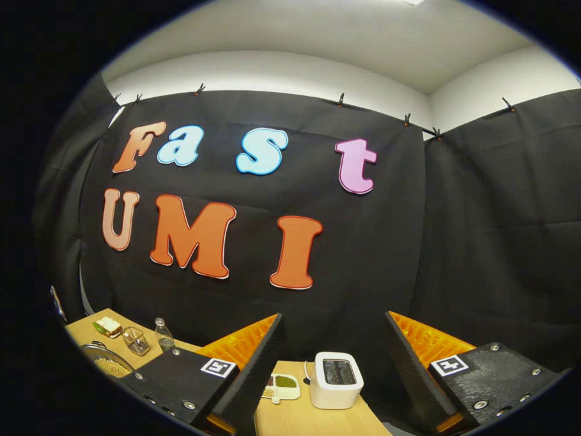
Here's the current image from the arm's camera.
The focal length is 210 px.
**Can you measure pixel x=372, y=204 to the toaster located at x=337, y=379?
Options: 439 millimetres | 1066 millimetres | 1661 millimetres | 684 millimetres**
684 millimetres

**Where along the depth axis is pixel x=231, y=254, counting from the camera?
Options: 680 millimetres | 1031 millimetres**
680 millimetres

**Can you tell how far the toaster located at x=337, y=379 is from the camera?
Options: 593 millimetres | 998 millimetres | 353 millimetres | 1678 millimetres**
353 millimetres

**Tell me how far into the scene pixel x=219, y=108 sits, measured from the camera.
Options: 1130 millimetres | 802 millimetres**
802 millimetres

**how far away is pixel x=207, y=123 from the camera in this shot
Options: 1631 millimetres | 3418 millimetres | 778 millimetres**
778 millimetres

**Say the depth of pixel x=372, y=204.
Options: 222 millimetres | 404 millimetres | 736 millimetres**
736 millimetres

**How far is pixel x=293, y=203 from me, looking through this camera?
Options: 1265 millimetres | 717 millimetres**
717 millimetres

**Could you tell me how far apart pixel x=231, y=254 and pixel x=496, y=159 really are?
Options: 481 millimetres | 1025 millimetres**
1025 millimetres

